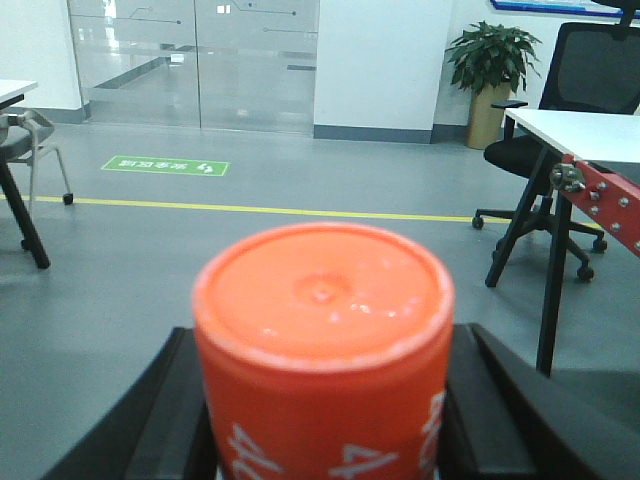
1. What depth does the camera see pixel (177, 218) at? No need to be exact.
around 2.5 metres
2. i need the depth for pixel (66, 339)
No need to be exact.
around 1.6 metres
3. does pixel (239, 229) exceed 1.7 metres in distance from the camera
True or false?
true
4. Report the depth value at pixel (347, 146). No need to be exact.
around 3.8 metres
